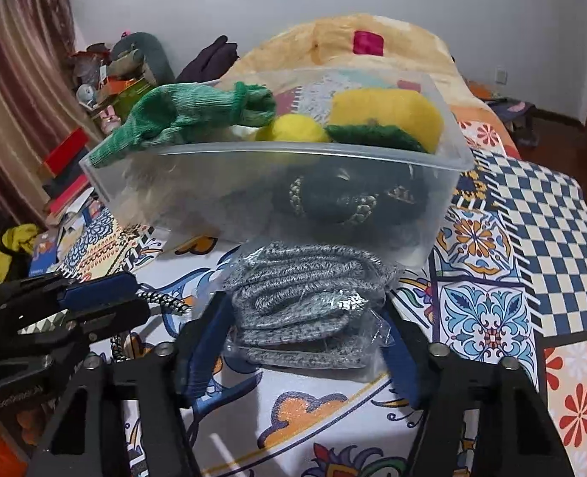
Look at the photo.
(1) how far away is the spot at 405,56 from the camera in this shot
A: 179.0 cm B: 98.2 cm C: 53.9 cm
Solution: C
(2) how far away is the spot at 497,117 from the camera in this shot
A: 93.2 cm B: 55.6 cm C: 33.1 cm
Solution: C
(3) how far away is the spot at 173,109 from the camera in this shot
A: 22.8 cm B: 6.1 cm C: 3.1 cm D: 11.8 cm
Solution: D
(4) how far away is the spot at 196,345 from the camera in this shot
A: 14.5 cm B: 4.3 cm C: 7.9 cm
Solution: C
(5) how far away is the spot at 520,300 from the camera in this shot
A: 5.5 cm B: 10.8 cm
Solution: B
